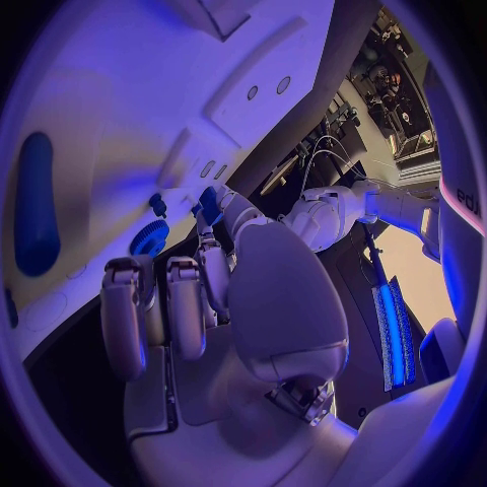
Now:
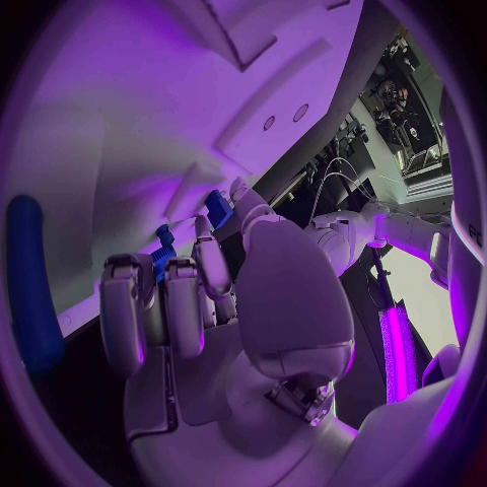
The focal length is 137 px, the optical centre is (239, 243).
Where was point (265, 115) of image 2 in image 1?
[248, 84]
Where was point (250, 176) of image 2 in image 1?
[238, 149]
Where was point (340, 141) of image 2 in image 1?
[331, 124]
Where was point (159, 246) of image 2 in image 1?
[153, 215]
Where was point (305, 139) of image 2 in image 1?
[293, 116]
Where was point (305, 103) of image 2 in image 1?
[287, 76]
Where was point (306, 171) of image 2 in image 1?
[298, 155]
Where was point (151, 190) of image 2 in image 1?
[145, 154]
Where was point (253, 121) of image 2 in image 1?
[237, 89]
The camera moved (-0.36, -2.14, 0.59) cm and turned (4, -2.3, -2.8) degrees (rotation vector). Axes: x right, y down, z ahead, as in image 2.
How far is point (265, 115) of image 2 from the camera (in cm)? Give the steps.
In image 1: (248, 84)
Lens distortion: too large to triangulate
Estimated depth ≈ 8.6 cm
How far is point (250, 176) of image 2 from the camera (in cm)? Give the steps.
In image 1: (238, 149)
Lens distortion: too large to triangulate
Estimated depth ≈ 18.6 cm
